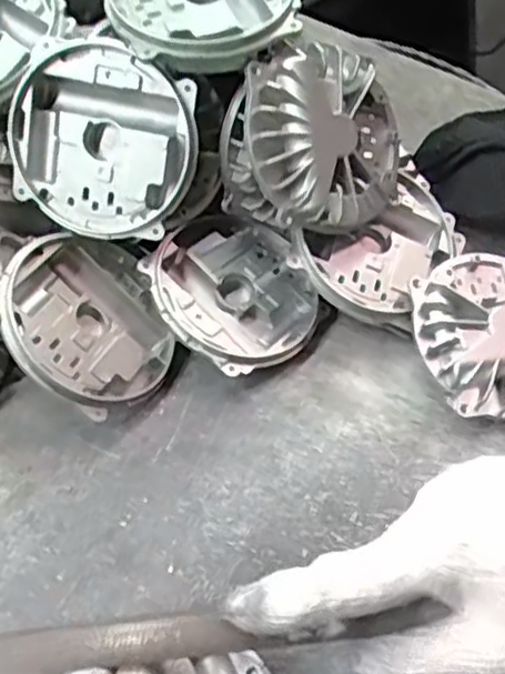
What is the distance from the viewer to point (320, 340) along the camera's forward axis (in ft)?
1.663

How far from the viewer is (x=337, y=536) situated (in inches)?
16.13

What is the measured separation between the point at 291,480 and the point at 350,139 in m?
0.206

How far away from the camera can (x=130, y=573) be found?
405 mm

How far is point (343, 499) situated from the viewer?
425 millimetres

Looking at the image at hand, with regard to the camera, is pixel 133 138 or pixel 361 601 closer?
pixel 361 601

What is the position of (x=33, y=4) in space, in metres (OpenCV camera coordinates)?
(-0.143, -0.218, 0.527)

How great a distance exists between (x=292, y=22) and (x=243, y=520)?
28.3 cm

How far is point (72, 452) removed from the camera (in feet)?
1.508

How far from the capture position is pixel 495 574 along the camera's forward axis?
275mm

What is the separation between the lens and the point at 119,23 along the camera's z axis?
0.441 metres

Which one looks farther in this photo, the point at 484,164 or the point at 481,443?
the point at 484,164

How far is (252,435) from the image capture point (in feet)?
1.497

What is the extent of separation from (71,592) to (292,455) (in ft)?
0.467

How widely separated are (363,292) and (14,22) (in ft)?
0.978

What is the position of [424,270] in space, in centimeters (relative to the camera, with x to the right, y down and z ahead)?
(11.3, -4.3, 48.5)

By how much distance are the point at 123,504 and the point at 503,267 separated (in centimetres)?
28.0

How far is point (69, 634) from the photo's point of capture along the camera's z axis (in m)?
0.333

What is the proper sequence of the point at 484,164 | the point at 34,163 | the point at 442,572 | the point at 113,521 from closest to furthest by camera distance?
the point at 442,572, the point at 113,521, the point at 34,163, the point at 484,164

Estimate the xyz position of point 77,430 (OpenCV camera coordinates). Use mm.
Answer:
(-106, 58, 470)

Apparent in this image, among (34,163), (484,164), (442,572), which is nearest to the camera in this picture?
(442,572)

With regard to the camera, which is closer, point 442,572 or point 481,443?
point 442,572

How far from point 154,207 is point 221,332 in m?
0.086
